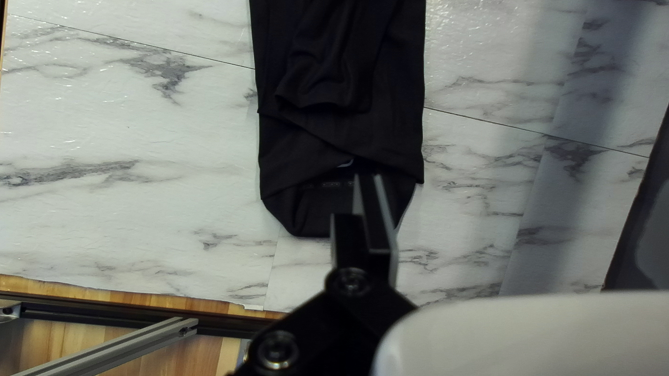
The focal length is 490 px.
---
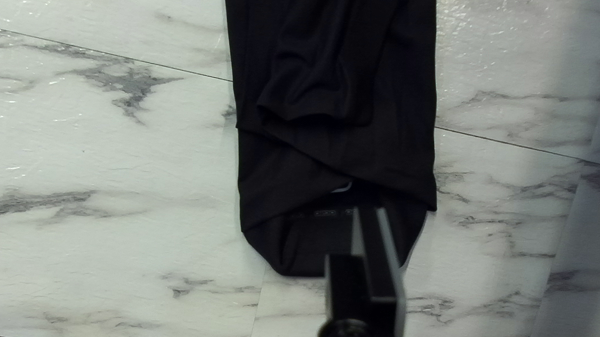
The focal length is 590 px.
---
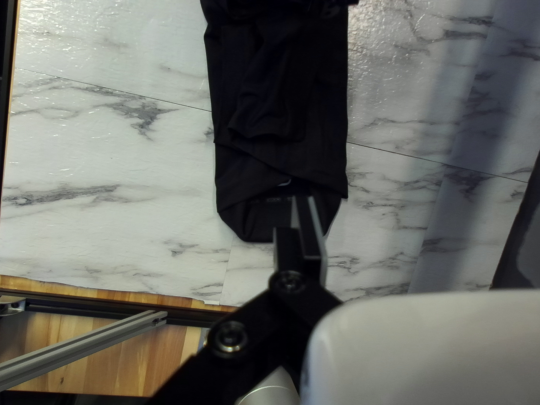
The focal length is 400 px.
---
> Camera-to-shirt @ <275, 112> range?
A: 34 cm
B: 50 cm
B
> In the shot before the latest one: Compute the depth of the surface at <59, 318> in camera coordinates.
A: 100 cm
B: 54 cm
B
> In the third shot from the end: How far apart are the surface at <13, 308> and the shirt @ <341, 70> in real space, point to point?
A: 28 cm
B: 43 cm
B
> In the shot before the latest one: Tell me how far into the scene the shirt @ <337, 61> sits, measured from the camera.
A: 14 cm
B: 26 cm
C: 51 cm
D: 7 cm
C
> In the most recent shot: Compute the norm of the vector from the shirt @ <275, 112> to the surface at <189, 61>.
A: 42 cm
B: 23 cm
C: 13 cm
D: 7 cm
C
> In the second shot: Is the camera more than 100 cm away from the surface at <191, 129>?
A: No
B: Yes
A
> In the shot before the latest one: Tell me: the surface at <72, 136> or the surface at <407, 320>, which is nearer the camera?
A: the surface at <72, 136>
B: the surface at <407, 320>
A
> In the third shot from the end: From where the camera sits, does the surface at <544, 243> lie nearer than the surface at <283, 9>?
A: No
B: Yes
A
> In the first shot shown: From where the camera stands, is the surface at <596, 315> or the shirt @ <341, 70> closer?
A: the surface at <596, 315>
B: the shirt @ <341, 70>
A
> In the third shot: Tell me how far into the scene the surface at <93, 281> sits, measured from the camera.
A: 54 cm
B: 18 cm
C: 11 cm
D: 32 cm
A
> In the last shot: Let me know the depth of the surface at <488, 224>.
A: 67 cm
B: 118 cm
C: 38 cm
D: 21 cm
A
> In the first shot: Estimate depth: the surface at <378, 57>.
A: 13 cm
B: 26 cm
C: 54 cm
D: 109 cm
C
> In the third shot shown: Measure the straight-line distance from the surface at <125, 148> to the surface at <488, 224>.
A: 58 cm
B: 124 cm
A
